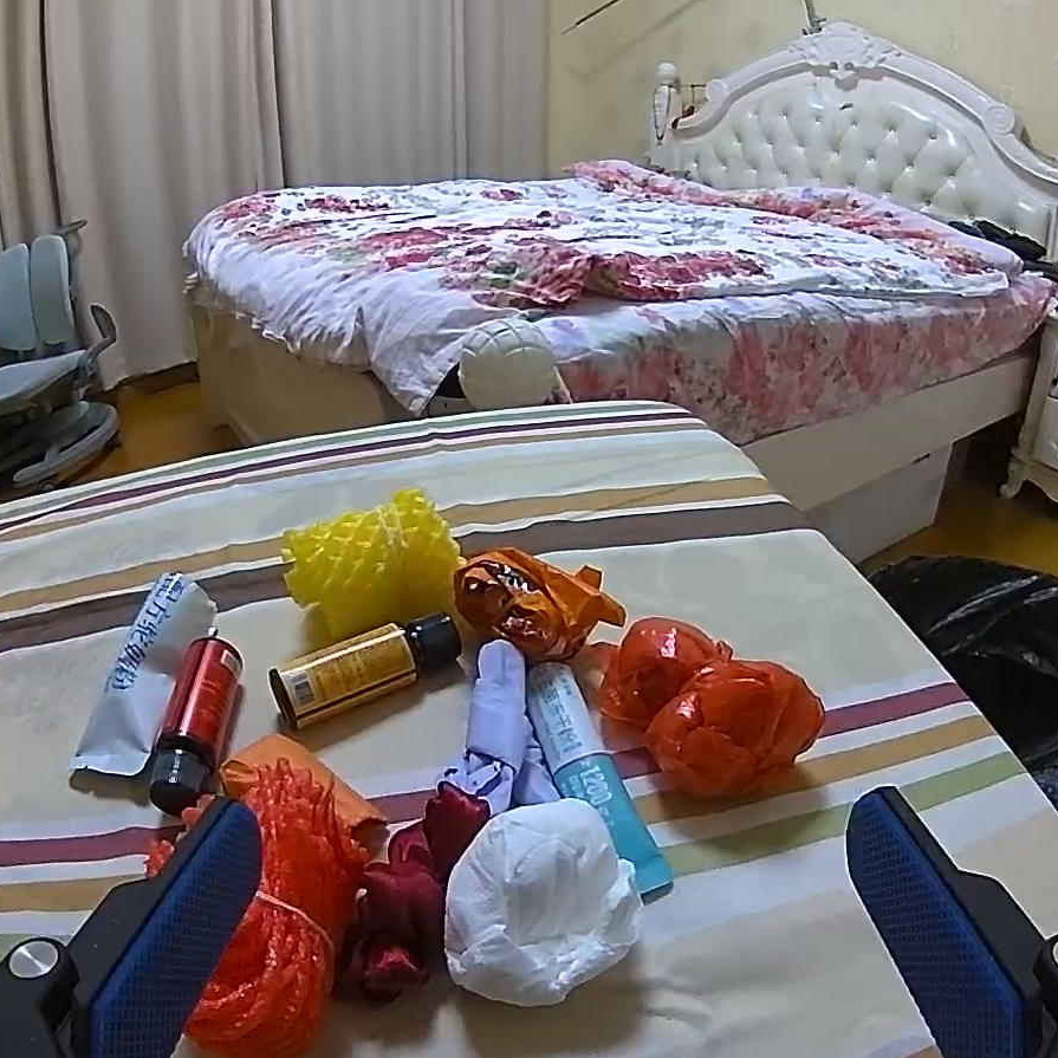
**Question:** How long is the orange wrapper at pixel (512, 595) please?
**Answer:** Around 52 mm

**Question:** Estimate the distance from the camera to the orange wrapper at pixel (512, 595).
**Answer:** Around 255 mm

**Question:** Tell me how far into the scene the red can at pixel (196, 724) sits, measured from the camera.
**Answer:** Around 225 mm

